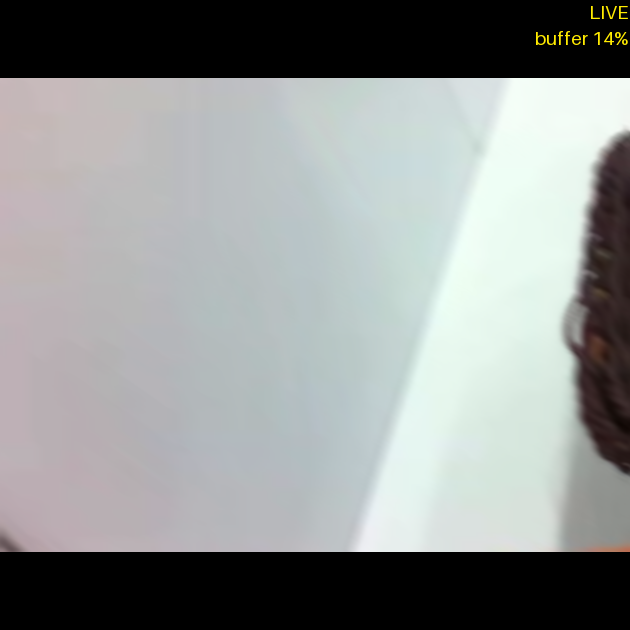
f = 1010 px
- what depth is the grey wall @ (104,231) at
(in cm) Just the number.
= 40.6
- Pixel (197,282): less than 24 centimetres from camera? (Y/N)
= N
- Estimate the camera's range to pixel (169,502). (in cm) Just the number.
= 41.4
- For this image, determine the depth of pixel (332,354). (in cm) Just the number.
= 53.0
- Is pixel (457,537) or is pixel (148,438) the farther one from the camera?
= pixel (457,537)
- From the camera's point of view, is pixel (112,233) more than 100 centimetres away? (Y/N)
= N
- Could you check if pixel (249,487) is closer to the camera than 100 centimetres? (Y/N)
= Y
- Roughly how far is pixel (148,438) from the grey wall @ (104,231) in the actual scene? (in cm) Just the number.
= 8.3
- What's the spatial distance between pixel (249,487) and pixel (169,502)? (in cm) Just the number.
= 5.3
